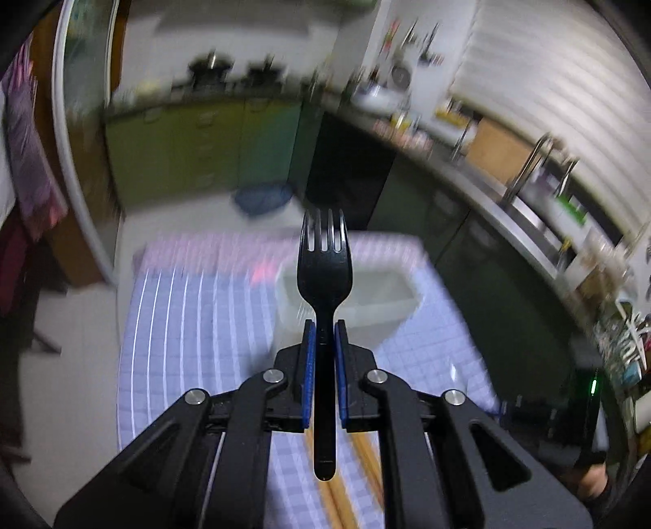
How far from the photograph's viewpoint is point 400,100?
1.279 meters

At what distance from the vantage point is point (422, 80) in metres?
1.210

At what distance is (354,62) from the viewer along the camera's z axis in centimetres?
148.7

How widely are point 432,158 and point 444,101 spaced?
0.697 meters

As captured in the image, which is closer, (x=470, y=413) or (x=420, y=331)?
(x=470, y=413)

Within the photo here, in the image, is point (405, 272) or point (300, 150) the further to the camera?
point (300, 150)

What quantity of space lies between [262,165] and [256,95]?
1.780 feet

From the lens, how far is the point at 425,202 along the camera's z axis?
2.987 ft

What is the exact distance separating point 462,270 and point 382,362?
2.148 feet

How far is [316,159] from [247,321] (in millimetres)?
1370

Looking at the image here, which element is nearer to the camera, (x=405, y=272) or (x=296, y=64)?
(x=405, y=272)

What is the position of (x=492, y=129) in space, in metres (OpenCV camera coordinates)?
(0.933, -0.757, 0.982)

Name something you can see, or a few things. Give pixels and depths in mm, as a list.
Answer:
- cloth (183, 325): 322 mm
- white bin (390, 293): 292 mm

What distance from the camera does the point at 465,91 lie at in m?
1.061

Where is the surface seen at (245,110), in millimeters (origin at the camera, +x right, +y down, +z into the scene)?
(-482, -981, 1293)

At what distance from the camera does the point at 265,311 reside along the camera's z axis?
0.374 meters

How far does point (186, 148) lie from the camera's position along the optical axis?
1.279 m

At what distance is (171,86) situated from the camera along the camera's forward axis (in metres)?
1.158
